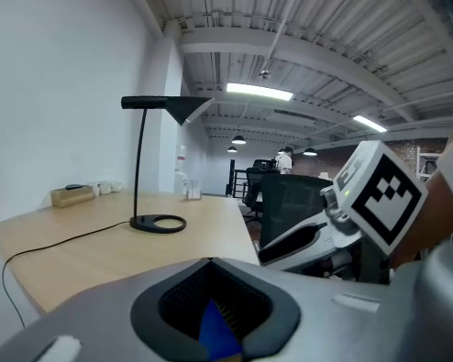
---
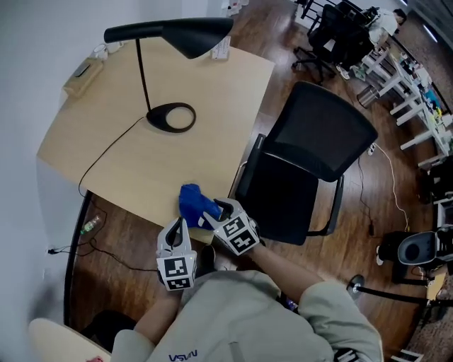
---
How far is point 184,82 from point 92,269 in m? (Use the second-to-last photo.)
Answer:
3.00 meters
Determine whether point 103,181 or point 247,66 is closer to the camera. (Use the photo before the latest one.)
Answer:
Point 103,181
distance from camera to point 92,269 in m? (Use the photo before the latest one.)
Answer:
0.18 meters
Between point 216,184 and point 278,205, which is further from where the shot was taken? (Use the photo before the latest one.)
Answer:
Point 216,184
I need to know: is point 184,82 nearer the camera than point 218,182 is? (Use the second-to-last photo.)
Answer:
Yep
